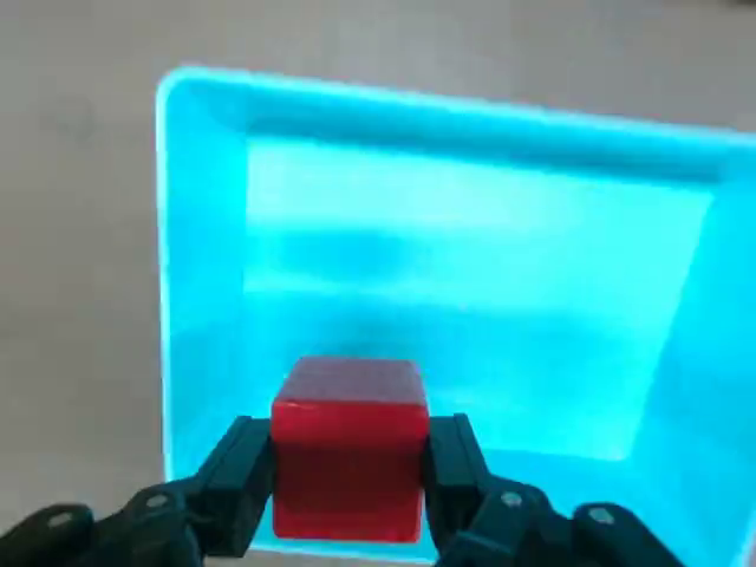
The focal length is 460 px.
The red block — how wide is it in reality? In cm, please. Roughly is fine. 4 cm.
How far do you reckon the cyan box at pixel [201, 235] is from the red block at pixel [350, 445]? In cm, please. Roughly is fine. 16 cm.
